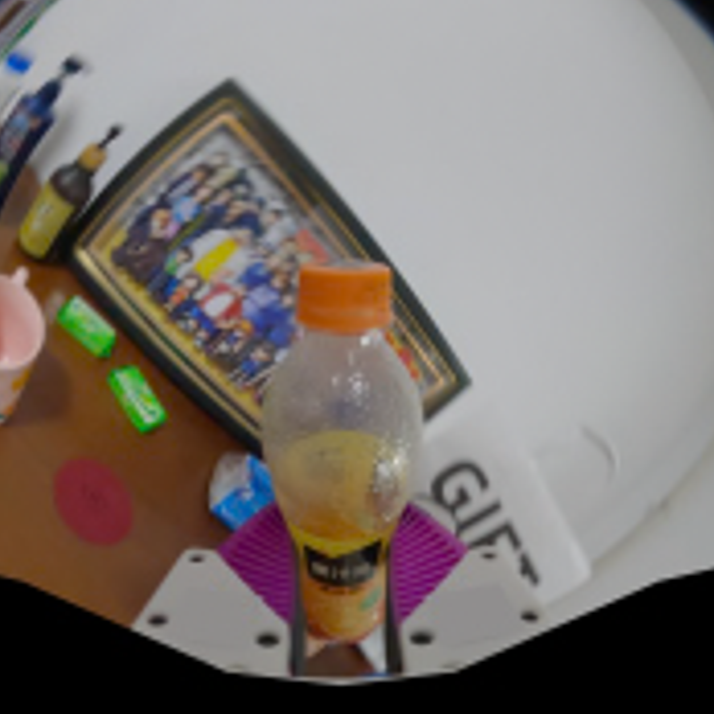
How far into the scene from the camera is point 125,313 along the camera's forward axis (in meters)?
0.422

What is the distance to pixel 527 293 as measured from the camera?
0.635 meters

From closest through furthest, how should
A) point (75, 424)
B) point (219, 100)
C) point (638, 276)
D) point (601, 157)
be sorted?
point (75, 424) → point (219, 100) → point (601, 157) → point (638, 276)

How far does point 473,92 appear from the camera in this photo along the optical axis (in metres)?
0.464

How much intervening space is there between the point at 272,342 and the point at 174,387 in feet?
0.543

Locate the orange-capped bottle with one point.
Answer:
(342, 478)

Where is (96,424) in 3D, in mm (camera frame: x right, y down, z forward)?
(-285, 74, 311)

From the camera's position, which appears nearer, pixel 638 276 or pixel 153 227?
pixel 153 227

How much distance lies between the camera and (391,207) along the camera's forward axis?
53.4 cm

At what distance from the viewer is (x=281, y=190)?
0.444 meters

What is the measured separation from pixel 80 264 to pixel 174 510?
0.356 metres

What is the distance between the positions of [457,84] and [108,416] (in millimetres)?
713

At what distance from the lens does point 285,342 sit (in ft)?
1.688

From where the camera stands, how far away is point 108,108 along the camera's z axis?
366 millimetres

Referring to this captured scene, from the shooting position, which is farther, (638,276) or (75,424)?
(638,276)

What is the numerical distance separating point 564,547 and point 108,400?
1.977 feet

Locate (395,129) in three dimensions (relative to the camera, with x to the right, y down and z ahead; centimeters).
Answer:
(6.5, -35.9, 48.1)

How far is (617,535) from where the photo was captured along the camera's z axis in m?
0.974
